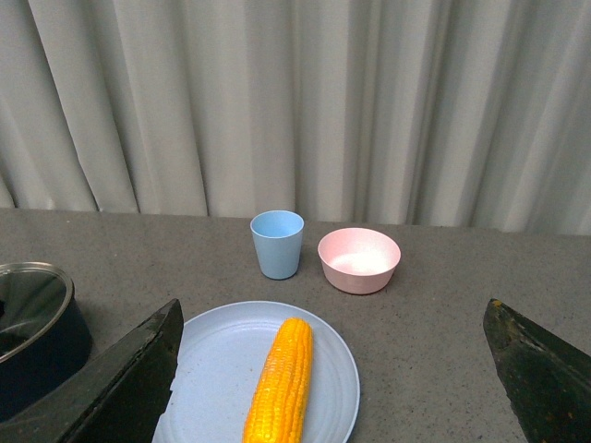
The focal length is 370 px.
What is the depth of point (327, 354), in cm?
41.1
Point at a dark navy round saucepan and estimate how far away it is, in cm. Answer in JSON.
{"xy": [46, 341], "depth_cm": 36.0}
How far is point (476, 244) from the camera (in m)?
0.629
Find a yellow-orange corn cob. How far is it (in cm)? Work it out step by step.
Pixel: (280, 401)
Opposite edges: (260, 378), (309, 386)
Apparent span = sqrt((309 - 260)**2 + (386 - 378)**2) = 50 px
True span ~ 4.8 cm
Distance = focal length * true span / apparent span = 370 * 4.8 / 50 = 35.5 cm
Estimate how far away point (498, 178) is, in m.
0.663
